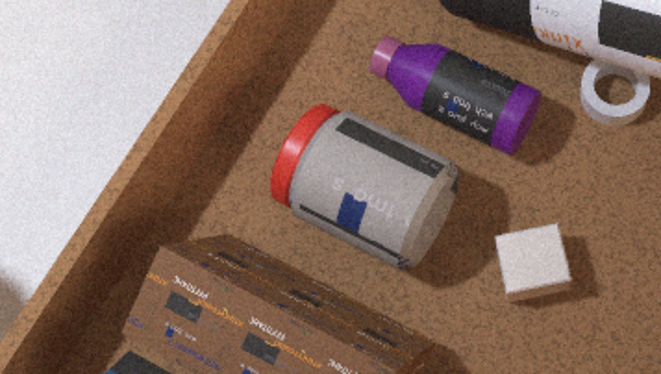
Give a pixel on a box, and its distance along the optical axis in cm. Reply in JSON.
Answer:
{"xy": [280, 339], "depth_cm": 65.2}

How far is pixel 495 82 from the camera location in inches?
28.91

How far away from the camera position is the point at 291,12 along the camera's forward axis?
2.717ft

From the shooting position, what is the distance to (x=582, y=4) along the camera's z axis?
0.675 m

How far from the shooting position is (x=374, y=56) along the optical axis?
765 millimetres

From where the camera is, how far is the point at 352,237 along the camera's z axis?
714 mm

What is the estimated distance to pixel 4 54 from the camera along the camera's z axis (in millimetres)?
859

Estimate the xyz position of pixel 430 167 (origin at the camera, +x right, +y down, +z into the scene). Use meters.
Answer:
(0.064, -0.012, 0.698)

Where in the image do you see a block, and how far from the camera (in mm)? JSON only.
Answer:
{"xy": [534, 261], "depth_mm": 710}

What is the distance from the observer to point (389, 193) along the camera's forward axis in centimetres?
69.1

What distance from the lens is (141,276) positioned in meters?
0.786
